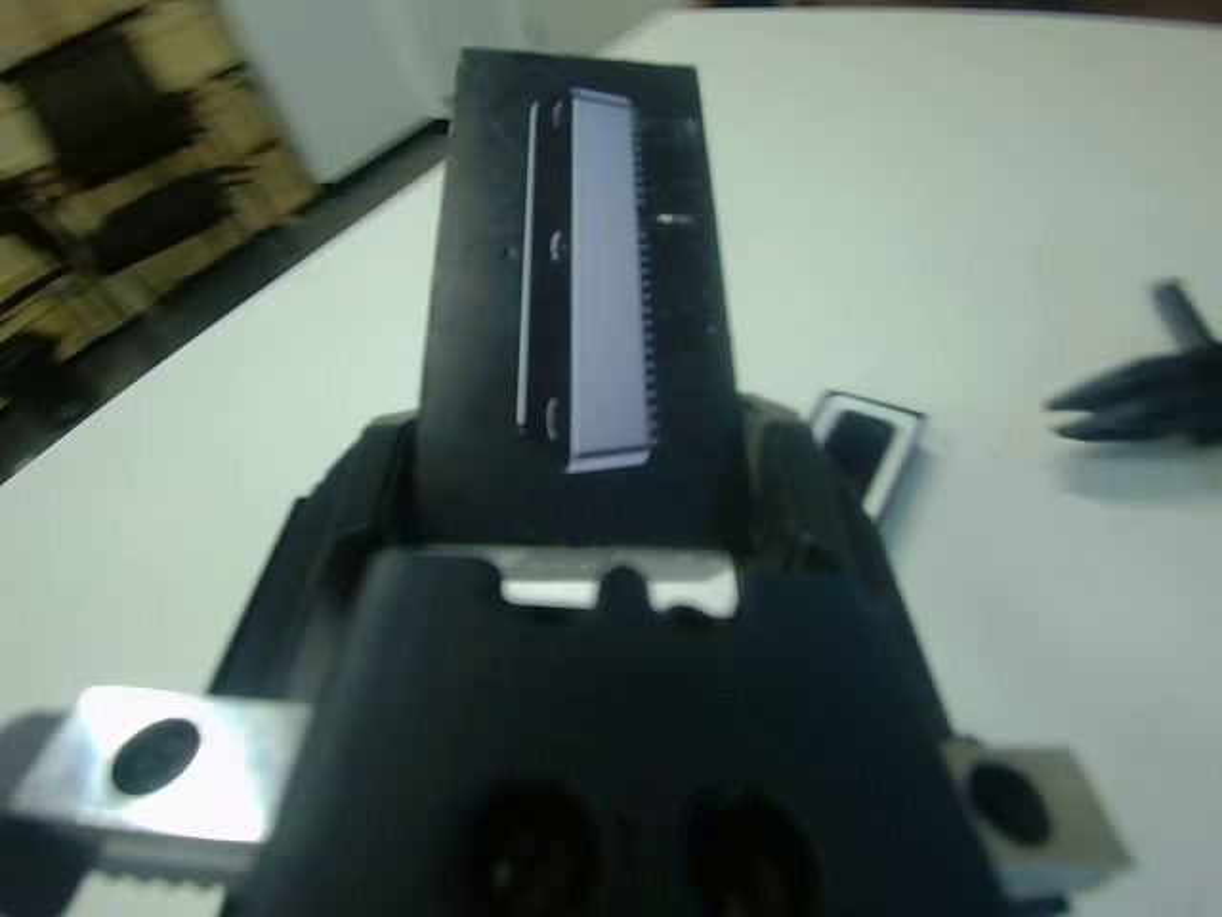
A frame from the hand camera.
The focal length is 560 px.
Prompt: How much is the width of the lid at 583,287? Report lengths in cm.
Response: ~5.4 cm

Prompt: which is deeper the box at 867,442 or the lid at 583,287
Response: the box

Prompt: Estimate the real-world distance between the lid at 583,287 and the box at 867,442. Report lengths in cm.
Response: ~21.5 cm

